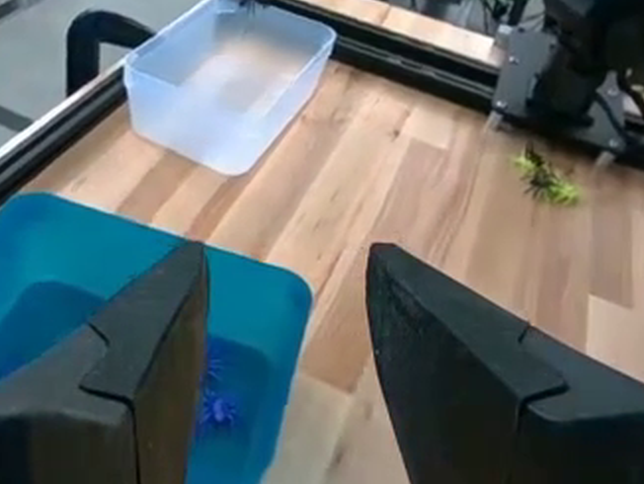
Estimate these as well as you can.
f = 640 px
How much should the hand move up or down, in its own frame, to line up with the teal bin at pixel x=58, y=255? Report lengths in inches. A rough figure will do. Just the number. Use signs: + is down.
5
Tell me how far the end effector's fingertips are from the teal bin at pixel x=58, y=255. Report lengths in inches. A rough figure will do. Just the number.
13
